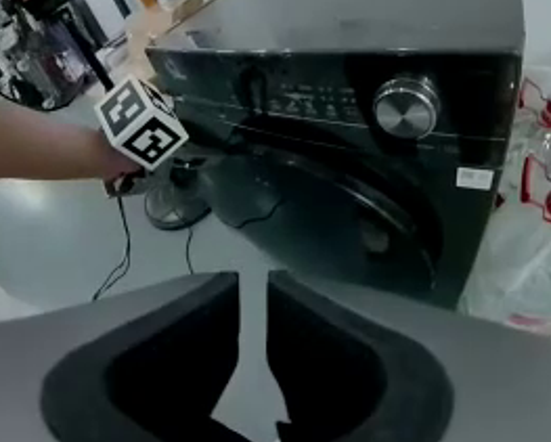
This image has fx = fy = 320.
### Which is more close to camera, the door at column 361, row 195 or pixel column 84, row 279?
door at column 361, row 195

### Which sits closer to the camera, pixel column 156, row 197 or pixel column 476, row 300, in this frame?
pixel column 476, row 300

### Tell me the distance from the viewpoint to pixel column 390, row 235. Use cm. Just the number.
43.9

### From the camera, how far is pixel column 260, row 128? Use cm. Just the number.
46.2

### Pixel column 84, row 237 is less than 300 cm from camera, true?
yes

### Checking: how far is pixel column 91, row 187 from my camera right now? Use cm. Just the number.
173.3

